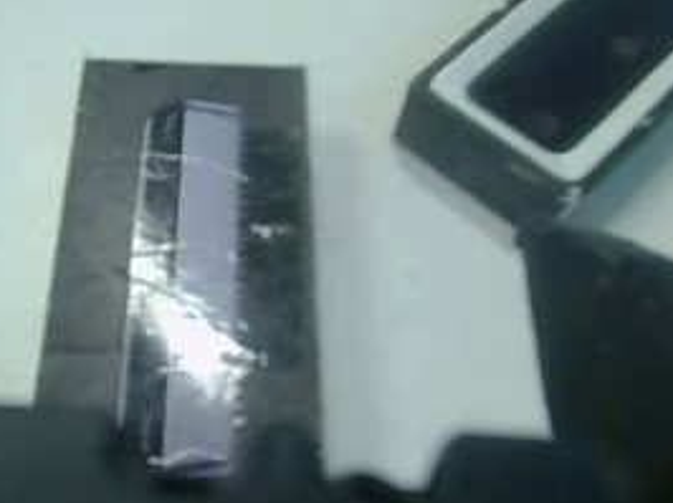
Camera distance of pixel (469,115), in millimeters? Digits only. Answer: 192
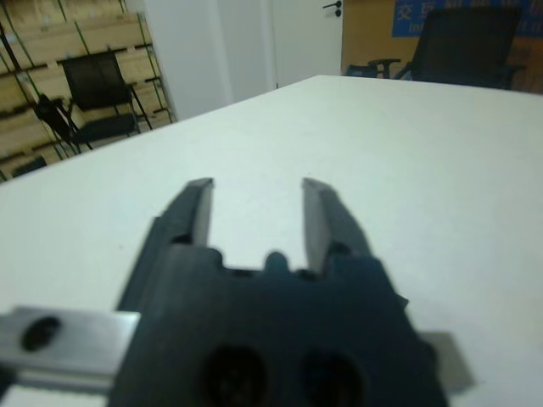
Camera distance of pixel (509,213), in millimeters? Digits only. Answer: 240
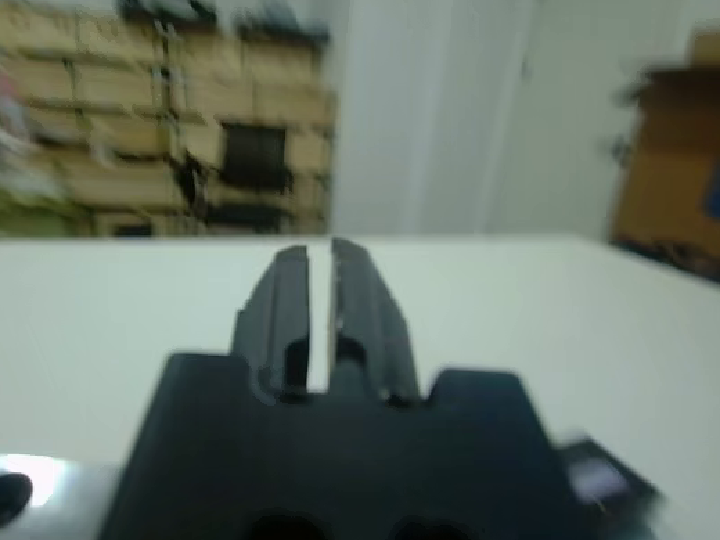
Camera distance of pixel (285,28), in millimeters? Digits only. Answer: 3128
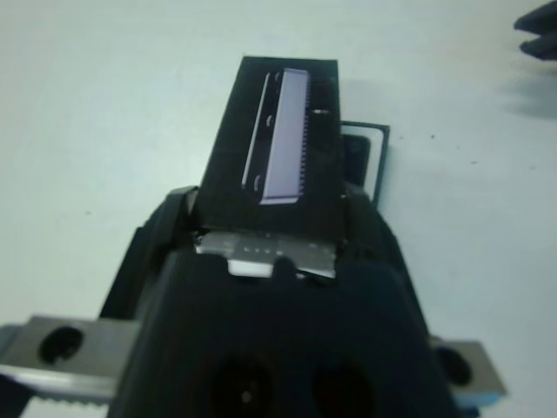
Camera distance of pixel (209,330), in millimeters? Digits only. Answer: 45
